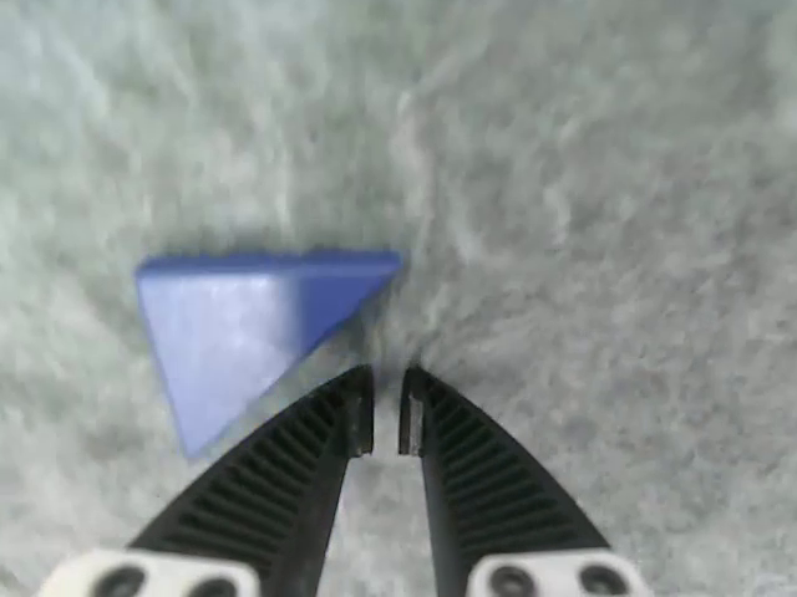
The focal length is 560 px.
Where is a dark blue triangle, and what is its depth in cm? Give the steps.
Position in the image: (235, 322)
Opposite edges: (201, 255), (298, 361)
Apparent size = √((298 − 201)² + (361 − 255)²) = 144 px
True size ≈ 2.7 cm
Depth = focal length × true size / apparent size = 560 × 2.7 / 144 = 10.5 cm
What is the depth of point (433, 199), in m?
0.102
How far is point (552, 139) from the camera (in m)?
0.097
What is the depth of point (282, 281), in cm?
10.2
